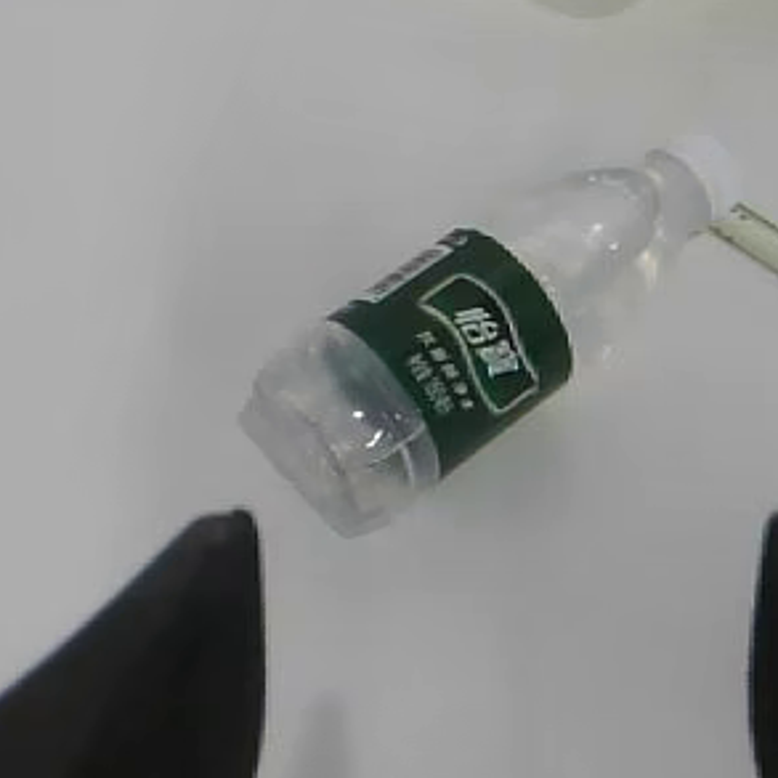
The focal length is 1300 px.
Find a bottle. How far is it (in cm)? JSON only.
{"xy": [460, 343], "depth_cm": 36.8}
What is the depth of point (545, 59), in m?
0.528
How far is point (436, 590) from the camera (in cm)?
37.7
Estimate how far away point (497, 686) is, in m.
0.359
